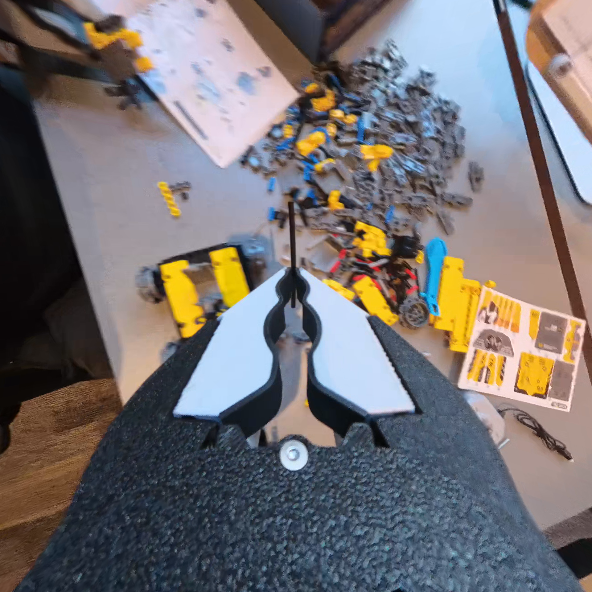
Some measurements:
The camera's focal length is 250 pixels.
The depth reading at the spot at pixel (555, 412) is 33.8 cm.
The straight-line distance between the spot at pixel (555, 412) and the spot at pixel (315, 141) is 47.7 cm.
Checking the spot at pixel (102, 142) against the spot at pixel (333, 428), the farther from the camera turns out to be the spot at pixel (102, 142).
